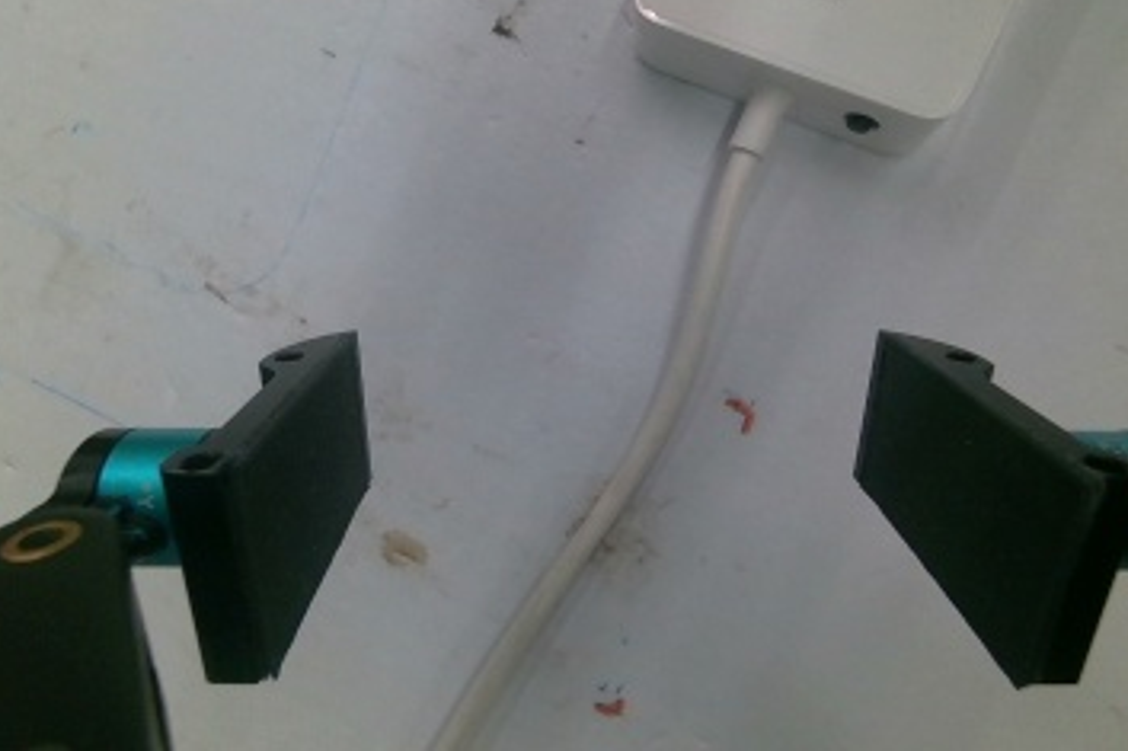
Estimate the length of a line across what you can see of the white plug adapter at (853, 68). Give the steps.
Real span ≈ 8.1 cm
Endpoints: (656, 68), (982, 68)
Span in pixels = 982 − 656 = 326 px
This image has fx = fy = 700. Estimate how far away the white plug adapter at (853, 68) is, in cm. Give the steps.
Distance = focal length × real span ÷ span in pixels = 700 × 8.1 ÷ 326 = 17.4 cm
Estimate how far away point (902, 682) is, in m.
0.191
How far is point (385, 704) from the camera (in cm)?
21.8
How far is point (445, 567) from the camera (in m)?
0.214
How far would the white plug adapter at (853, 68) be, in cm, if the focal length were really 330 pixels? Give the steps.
Distance = focal length × real span ÷ span in pixels = 330 × 8.1 ÷ 326 = 8.2 cm
